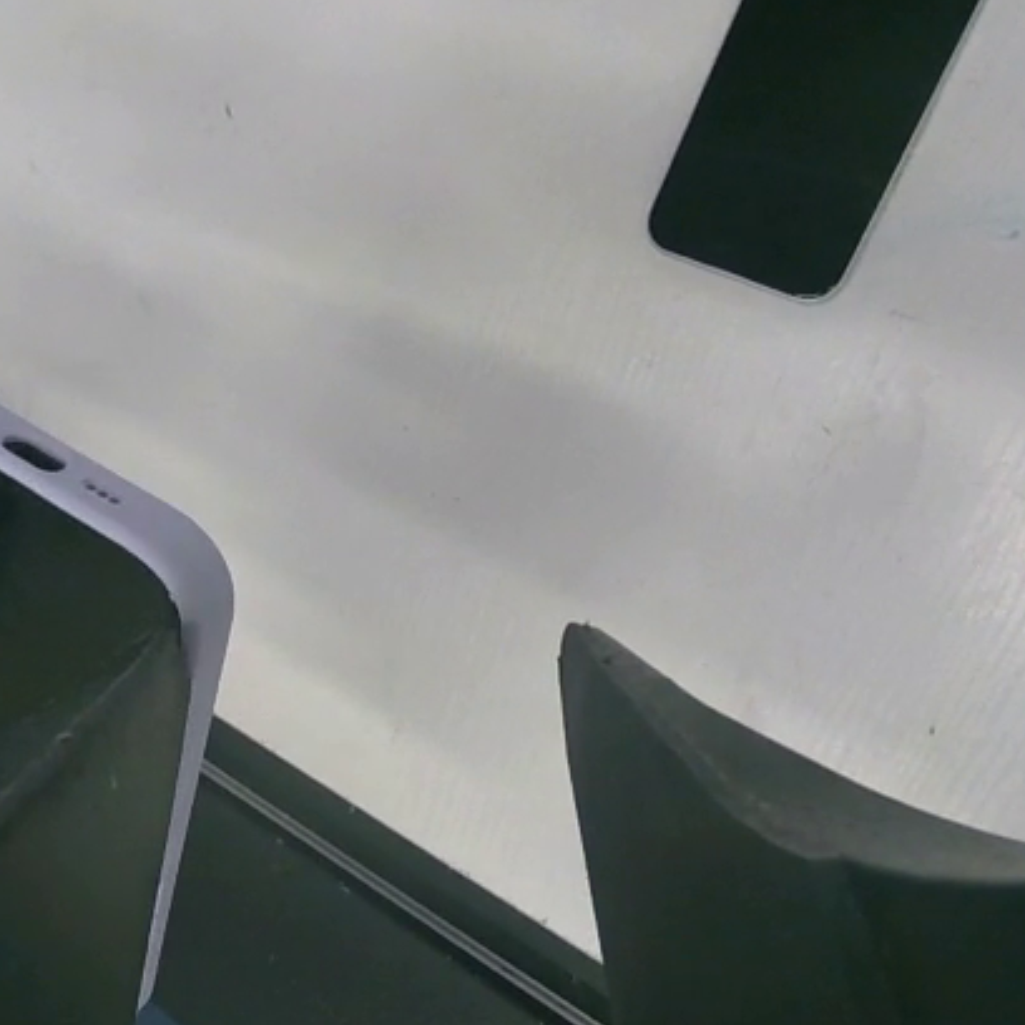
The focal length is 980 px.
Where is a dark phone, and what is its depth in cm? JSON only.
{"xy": [857, 8], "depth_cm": 31.2}
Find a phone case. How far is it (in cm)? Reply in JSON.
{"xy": [114, 506], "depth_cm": 14.9}
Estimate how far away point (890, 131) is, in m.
0.310
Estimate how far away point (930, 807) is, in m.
0.327
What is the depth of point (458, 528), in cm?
40.4
